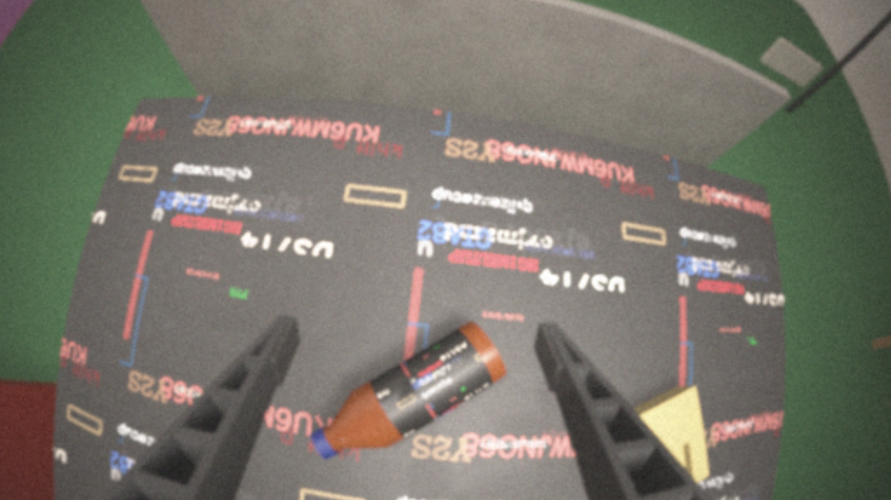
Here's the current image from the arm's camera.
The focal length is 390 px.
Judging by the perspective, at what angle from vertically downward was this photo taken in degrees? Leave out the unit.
18
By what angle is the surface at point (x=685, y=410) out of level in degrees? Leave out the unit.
0
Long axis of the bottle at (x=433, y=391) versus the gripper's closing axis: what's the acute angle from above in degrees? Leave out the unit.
33
